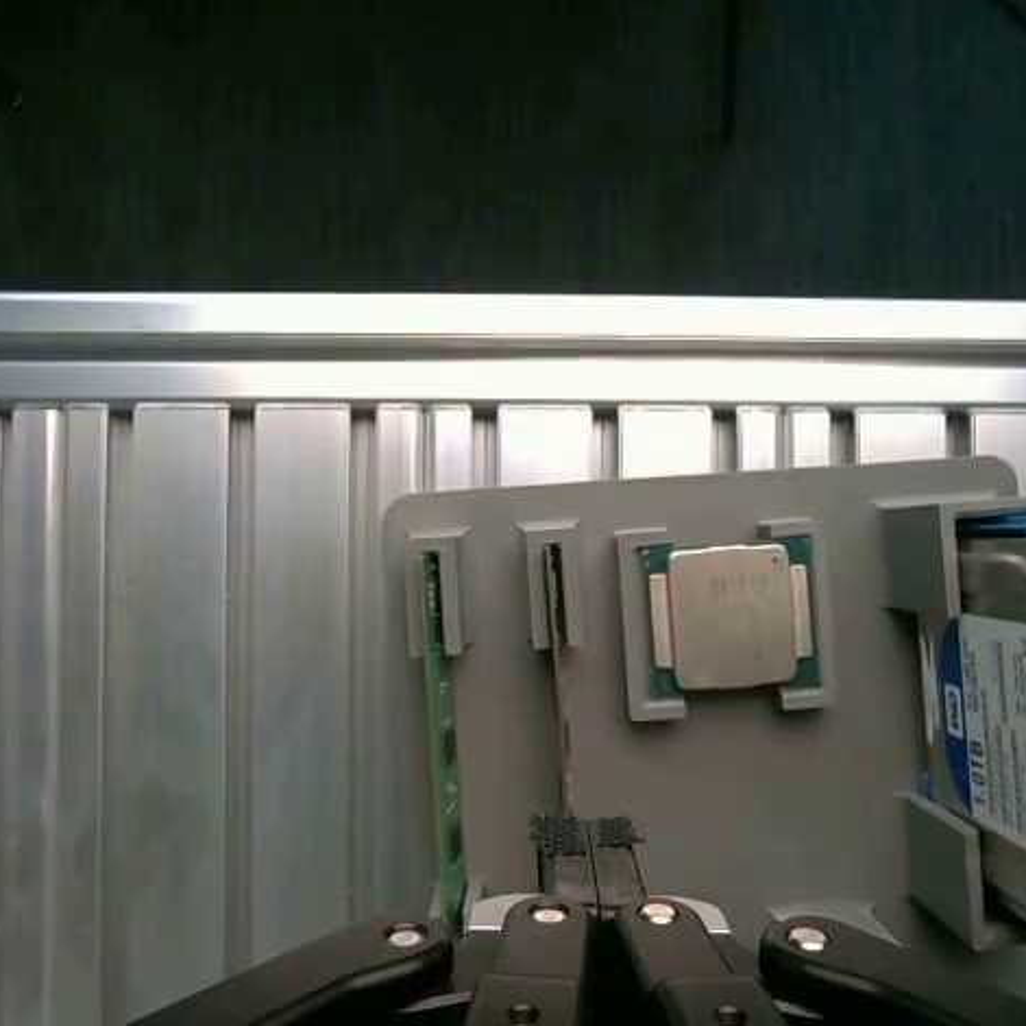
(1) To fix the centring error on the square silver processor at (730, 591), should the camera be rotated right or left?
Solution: right
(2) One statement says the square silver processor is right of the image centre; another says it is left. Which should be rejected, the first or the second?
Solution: the second
